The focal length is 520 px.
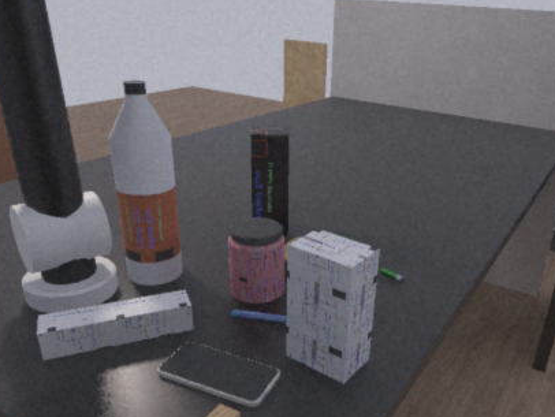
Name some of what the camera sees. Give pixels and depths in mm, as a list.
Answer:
- phone (220, 373): 647 mm
- box (269, 174): 996 mm
- bottle (145, 189): 807 mm

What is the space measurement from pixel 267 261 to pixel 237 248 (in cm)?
4.9

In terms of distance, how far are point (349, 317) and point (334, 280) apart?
0.048 metres

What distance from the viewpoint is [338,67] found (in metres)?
2.432

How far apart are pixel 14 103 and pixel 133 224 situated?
0.738 ft

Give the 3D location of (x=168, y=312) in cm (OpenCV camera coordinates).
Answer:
(-14.7, 14.3, 72.6)

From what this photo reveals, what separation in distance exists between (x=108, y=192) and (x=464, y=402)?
1.227 meters

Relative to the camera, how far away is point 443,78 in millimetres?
2159

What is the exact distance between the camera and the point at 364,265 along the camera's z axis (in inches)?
23.45

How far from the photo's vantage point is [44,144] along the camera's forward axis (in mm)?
736

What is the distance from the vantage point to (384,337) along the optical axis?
72.6 centimetres

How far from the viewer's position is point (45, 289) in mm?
789

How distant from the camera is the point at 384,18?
2236mm

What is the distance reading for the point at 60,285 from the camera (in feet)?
2.624

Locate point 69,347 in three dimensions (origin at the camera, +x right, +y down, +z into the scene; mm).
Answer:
(-267, 182, 696)
